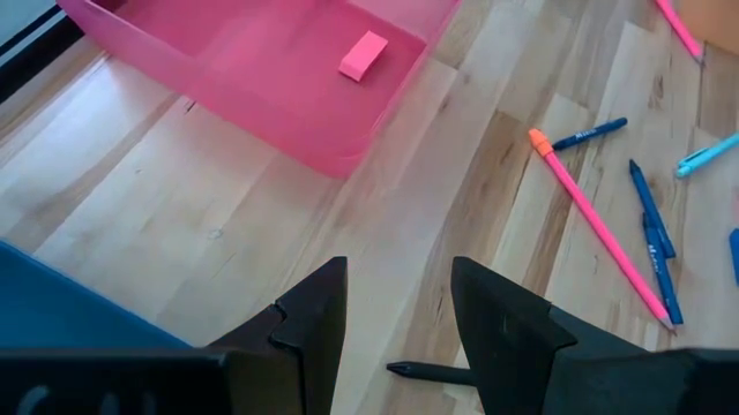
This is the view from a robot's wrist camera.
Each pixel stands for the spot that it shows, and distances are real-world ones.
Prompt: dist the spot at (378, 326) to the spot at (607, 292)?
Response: Around 17.6 cm.

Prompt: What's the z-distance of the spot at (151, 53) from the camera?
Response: Around 25.4 cm.

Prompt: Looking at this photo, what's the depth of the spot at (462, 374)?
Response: Around 23.8 cm.

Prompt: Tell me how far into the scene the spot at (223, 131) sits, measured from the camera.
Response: Around 28.0 cm.

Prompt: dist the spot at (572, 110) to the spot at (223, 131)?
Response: Around 30.2 cm.

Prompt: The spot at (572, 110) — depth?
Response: Around 33.9 cm.

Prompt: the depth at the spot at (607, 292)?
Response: Around 27.8 cm.

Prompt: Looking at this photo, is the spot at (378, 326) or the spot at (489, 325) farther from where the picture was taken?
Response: The spot at (378, 326).

